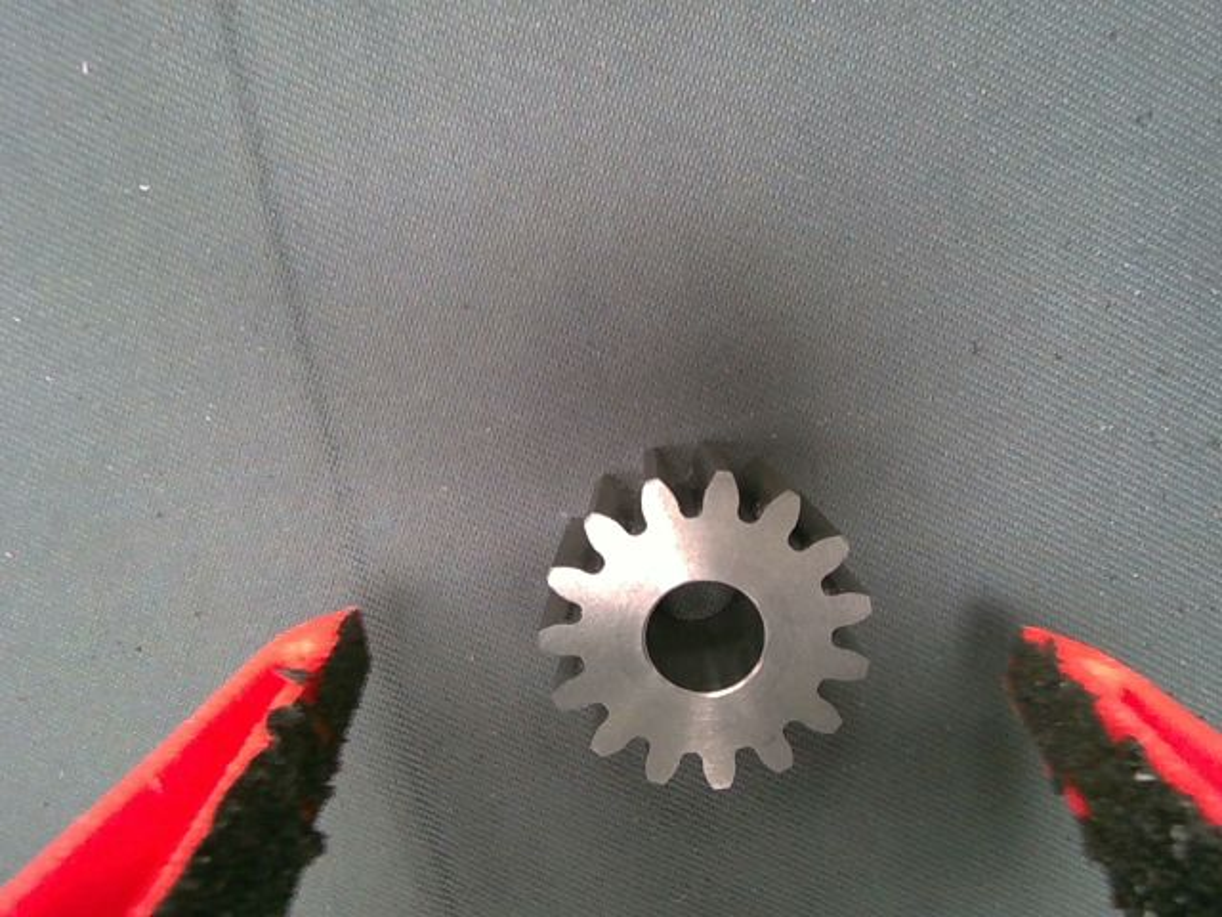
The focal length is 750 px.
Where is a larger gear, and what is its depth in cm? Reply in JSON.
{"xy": [659, 702], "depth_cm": 9.7}
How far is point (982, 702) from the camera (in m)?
0.12
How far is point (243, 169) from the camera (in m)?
0.11
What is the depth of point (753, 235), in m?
0.11
